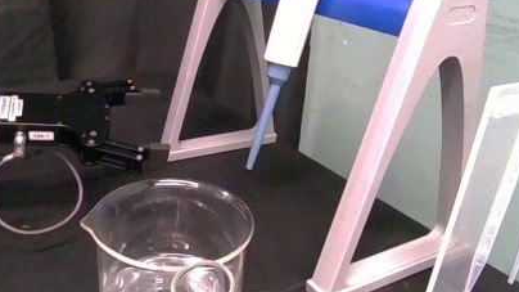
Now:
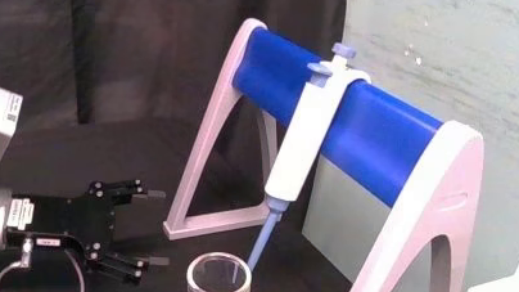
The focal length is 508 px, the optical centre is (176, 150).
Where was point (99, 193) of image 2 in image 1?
[91, 90]
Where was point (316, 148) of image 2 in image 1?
[313, 6]
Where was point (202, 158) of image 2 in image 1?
[191, 72]
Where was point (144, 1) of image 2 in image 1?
out of view
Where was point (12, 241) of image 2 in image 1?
[2, 137]
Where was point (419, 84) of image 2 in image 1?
hidden
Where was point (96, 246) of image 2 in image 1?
[93, 133]
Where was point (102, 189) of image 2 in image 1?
[93, 87]
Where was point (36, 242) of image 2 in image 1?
[28, 136]
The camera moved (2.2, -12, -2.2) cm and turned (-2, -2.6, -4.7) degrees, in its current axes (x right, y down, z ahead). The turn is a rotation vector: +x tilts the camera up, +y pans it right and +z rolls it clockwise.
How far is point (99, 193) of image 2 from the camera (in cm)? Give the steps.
Same point in image 1: (91, 90)
Lens distortion: small
Without the rotation = (91, 90) rotated by (2, 2.6, 4.7) degrees = (120, 67)
Parallax in y = 67 − 193 = -126 px
Pixels from centre = 67 − 150 = -83 px
Depth = (focal length × move down − pixels from centre × move ahead) ÷ parallax = (508 × (-12) − (-83) × (-2.2)) ÷ (-126) = (-6096 − 182.6) ÷ (-126) = -6278.6 ÷ (-126) = 49.8 cm
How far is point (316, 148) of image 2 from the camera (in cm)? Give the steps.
Same point in image 1: (313, 6)
Lens distortion: small
Without the rotation = (313, 6) rotated by (2, 2.6, 4.7) degrees = (352, -2)
Parallax in y = -2 − 148 = -150 px
Pixels from centre = -2 − 150 = -152 px
Depth = (focal length × move down − pixels from centre × move ahead) ÷ parallax = (508 × (-12) − (-152) × (-2.2)) ÷ (-150) = (-6096 − 334.4) ÷ (-150) = -6430.4 ÷ (-150) = 42.9 cm
